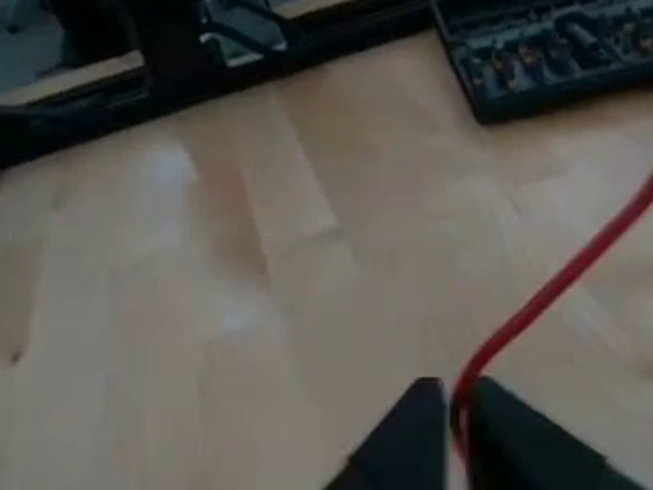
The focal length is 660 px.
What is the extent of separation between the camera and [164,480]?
10.03 inches

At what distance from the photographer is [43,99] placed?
0.58m

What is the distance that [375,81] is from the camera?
1.632 feet

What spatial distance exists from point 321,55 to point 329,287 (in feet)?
0.93

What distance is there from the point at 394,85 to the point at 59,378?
302mm

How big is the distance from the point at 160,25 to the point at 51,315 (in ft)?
0.83

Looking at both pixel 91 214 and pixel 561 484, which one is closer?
pixel 561 484

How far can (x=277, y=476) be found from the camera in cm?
24.2

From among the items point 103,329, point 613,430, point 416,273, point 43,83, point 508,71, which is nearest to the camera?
point 613,430

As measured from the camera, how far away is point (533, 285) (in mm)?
286

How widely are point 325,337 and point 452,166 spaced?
143 millimetres

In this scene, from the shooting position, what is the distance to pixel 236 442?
260mm

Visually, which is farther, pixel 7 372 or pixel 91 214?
pixel 91 214

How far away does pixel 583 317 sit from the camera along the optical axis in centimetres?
26.3

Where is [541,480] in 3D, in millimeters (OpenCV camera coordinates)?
(23, 25, 65)

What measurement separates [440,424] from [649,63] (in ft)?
1.22

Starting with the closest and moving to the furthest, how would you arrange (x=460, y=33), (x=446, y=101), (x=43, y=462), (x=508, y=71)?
(x=43, y=462)
(x=508, y=71)
(x=446, y=101)
(x=460, y=33)

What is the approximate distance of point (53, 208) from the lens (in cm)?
46.2

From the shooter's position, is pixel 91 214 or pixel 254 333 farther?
pixel 91 214

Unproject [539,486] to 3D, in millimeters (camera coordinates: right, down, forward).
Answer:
(22, 25, 64)

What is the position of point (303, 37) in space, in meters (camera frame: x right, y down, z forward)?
(-0.017, -0.170, 0.557)

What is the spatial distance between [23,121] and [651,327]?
0.47 meters

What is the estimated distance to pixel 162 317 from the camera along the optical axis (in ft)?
1.11
